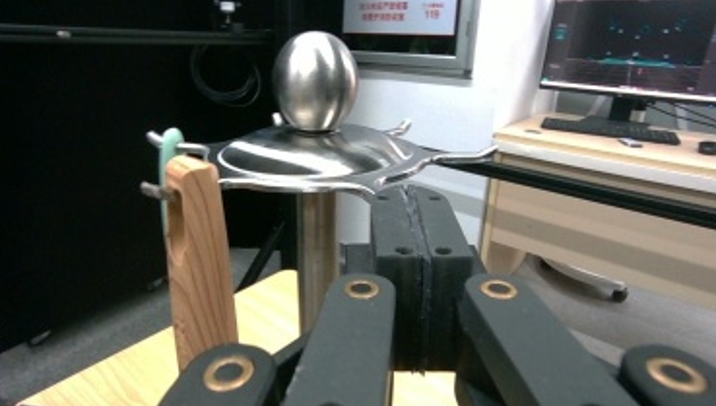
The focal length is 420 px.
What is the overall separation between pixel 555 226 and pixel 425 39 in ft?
2.623

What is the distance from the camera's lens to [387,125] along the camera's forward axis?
172.5cm

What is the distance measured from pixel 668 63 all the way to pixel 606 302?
0.976m

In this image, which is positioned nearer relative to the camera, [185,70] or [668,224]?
[668,224]

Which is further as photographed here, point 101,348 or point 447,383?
point 101,348

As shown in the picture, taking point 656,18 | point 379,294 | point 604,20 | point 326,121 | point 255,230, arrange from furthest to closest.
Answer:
point 255,230
point 604,20
point 656,18
point 326,121
point 379,294

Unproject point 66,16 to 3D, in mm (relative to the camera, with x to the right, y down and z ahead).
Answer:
(-792, -508, 1152)

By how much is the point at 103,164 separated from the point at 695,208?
1.640 metres

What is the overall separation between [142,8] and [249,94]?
43.6cm

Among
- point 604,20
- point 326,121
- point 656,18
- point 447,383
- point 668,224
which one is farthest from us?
point 604,20

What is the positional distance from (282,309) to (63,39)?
0.936 metres

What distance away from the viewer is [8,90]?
3.720 ft

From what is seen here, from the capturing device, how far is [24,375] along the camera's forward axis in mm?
1346

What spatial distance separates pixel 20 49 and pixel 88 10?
0.657 ft

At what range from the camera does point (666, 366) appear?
52 mm

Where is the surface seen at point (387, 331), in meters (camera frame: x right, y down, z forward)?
(0.004, 0.018, 0.059)

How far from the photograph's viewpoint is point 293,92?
5.70 inches

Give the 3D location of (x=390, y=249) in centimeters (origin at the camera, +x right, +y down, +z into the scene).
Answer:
(0.6, 0.9, 8.1)

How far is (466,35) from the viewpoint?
4.566ft

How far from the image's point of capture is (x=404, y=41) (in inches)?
61.42

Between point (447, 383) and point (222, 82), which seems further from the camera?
point (222, 82)

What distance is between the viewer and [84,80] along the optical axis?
1.259 metres

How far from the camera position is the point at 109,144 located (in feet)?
4.505
